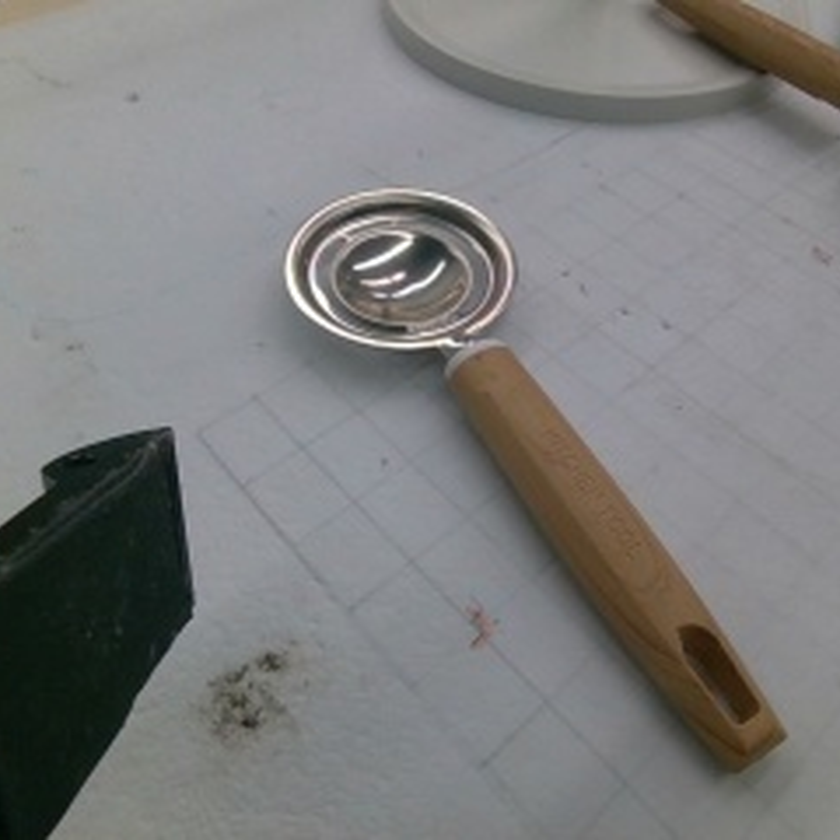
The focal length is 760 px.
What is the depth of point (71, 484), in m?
0.079
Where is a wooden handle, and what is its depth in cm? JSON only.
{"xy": [593, 526], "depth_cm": 18.2}
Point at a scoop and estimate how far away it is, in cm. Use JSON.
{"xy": [397, 253], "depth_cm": 24.6}
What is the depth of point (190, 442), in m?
0.213
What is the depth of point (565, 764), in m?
0.166
